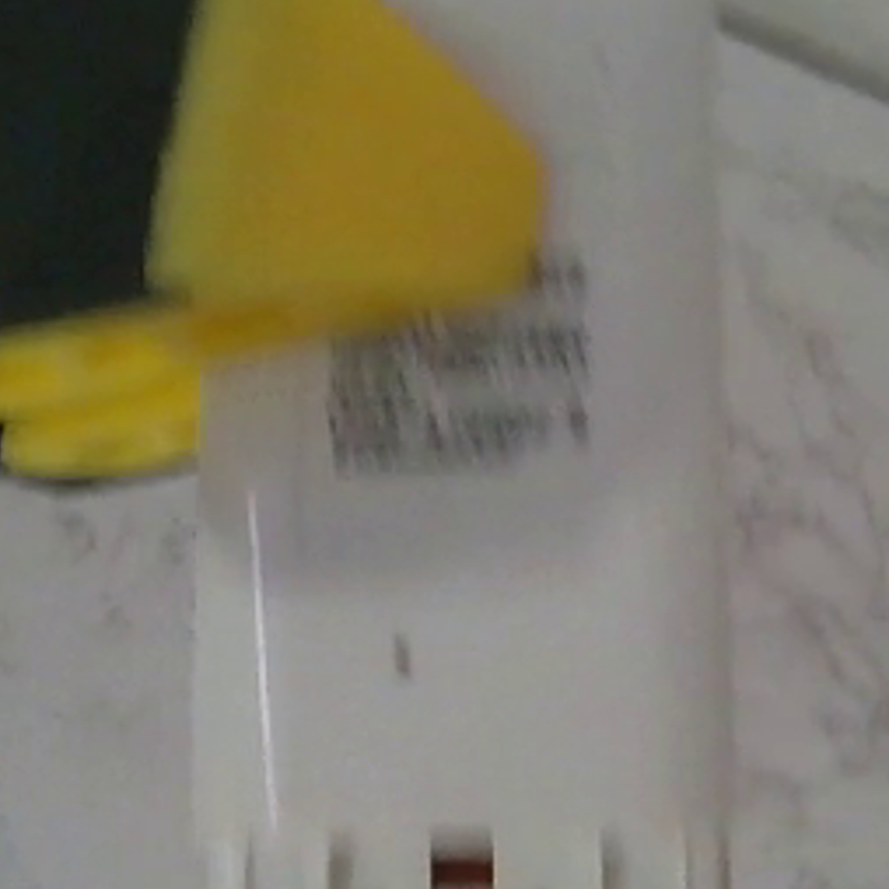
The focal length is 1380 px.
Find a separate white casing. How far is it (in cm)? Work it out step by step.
Location: (460, 516)
Opposite edges: (197, 565), (722, 565)
Size in the image = 722 - 197 = 525 px
True size ≈ 5.1 cm
Depth = focal length * true size / size in the image = 1380 * 5.1 / 525 = 13.4 cm
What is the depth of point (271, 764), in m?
0.132
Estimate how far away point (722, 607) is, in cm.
13.6
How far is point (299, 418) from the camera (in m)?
0.135
